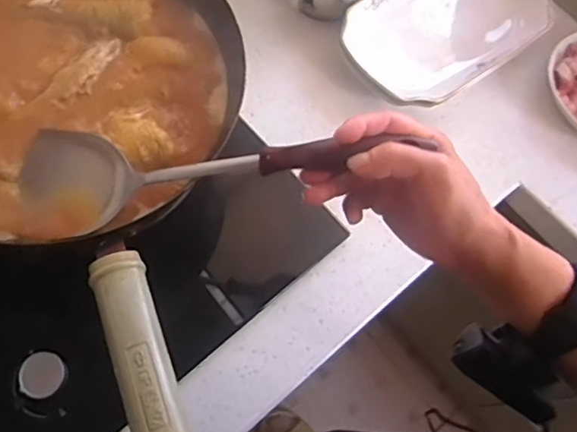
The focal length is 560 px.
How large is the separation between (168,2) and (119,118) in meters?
0.140

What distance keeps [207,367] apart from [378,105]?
35.0cm

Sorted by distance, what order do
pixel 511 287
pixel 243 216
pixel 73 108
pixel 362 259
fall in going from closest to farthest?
pixel 511 287 < pixel 73 108 < pixel 362 259 < pixel 243 216

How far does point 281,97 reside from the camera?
2.199 ft

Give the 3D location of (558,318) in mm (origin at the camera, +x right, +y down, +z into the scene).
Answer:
(173, 65, 396)

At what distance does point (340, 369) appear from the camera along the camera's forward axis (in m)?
1.340

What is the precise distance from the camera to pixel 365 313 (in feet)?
1.951

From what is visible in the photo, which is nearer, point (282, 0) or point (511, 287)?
point (511, 287)

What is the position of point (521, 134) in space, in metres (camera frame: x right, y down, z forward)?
(0.276, -0.100, 0.703)

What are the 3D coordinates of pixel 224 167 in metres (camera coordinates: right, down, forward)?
(-0.050, -0.038, 0.429)

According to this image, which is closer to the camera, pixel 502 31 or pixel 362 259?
pixel 362 259

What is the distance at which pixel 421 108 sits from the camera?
26.19 inches

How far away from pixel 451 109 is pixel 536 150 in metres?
0.109

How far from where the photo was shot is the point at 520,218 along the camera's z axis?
2.275 ft

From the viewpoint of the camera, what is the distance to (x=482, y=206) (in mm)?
388

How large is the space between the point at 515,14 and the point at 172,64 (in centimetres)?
46.3

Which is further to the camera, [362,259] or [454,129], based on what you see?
[454,129]

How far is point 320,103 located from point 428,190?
325 mm

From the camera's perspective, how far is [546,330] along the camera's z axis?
401 mm

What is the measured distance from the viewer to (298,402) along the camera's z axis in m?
1.293

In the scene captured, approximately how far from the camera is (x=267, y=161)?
1.334 feet

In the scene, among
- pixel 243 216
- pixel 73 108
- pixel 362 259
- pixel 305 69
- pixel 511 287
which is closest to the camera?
pixel 511 287

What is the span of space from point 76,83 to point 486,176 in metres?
0.476
